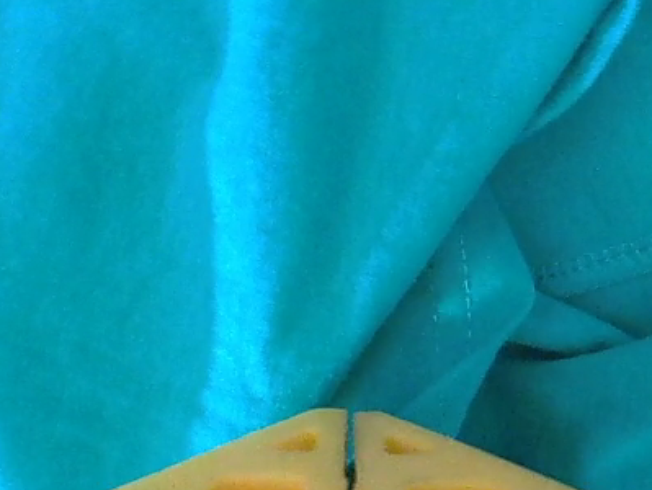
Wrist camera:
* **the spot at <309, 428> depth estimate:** 8.4cm.
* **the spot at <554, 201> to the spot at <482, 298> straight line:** 2.3cm.
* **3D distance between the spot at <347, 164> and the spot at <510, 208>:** 3.6cm.
